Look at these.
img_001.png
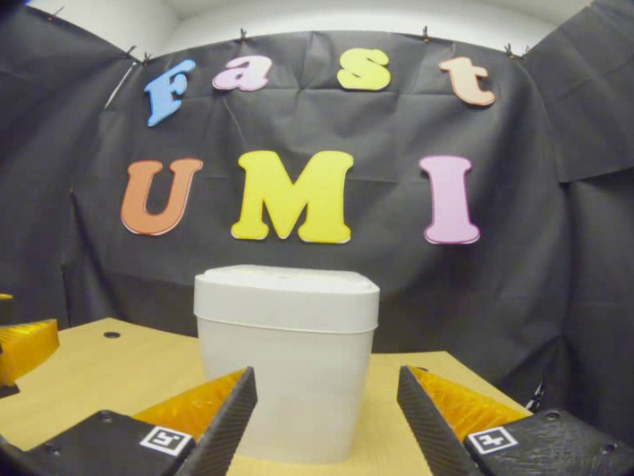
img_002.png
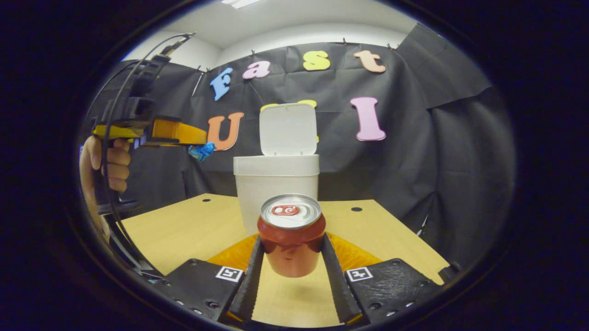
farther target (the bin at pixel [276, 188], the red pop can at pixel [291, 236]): The bin
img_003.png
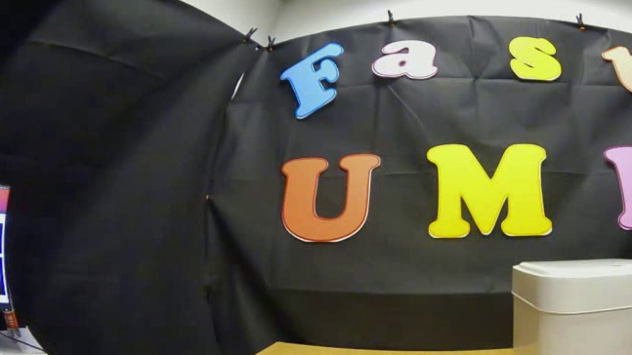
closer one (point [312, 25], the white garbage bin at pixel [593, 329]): The white garbage bin at pixel [593, 329]
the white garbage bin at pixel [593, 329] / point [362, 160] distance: 73.7 centimeters
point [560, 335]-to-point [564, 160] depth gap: 48.2 centimeters
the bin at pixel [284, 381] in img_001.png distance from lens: 26.2 centimeters
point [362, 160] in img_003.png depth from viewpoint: 86.7 centimeters
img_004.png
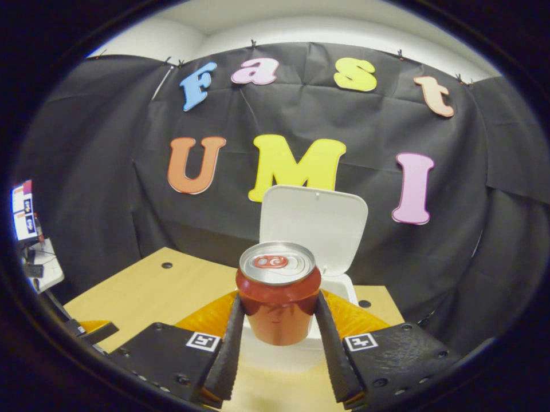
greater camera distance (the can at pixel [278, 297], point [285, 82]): Point [285, 82]
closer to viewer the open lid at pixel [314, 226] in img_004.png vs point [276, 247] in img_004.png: Point [276, 247] in img_004.png
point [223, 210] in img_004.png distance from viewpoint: 75.9 centimeters
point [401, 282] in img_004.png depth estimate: 61.6 centimeters
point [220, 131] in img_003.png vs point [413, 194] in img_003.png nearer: Point [413, 194] in img_003.png
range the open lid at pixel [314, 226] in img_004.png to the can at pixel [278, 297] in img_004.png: 24.7 centimeters
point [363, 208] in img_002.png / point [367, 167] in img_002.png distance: 25.8 centimeters
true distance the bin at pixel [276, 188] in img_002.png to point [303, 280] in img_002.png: 24.6 centimeters
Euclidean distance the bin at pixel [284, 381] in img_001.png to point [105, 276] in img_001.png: 92.1 centimeters
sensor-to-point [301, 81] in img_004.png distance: 60.7 centimeters
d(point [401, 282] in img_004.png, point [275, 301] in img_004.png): 84.8 centimeters
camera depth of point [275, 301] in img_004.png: 9.5 centimeters
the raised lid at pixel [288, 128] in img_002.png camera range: 46.7 centimeters
